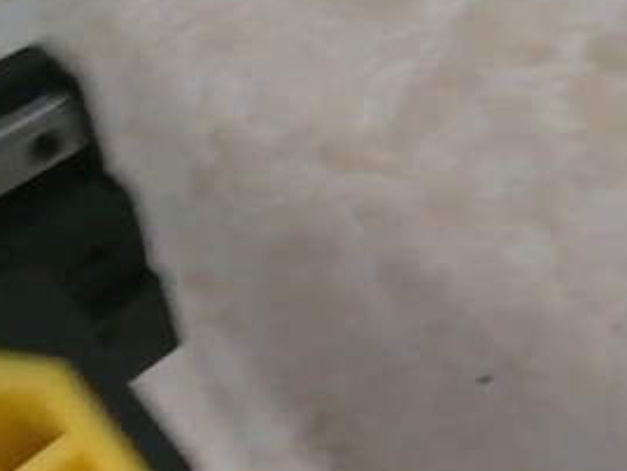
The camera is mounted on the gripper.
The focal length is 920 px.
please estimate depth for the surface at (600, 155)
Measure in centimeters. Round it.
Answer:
42
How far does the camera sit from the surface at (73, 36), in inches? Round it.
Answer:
22
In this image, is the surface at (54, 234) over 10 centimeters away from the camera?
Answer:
Yes
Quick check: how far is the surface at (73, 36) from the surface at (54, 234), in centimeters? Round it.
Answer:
43
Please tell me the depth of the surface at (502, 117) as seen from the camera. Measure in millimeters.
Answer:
444
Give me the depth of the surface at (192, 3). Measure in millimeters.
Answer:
563
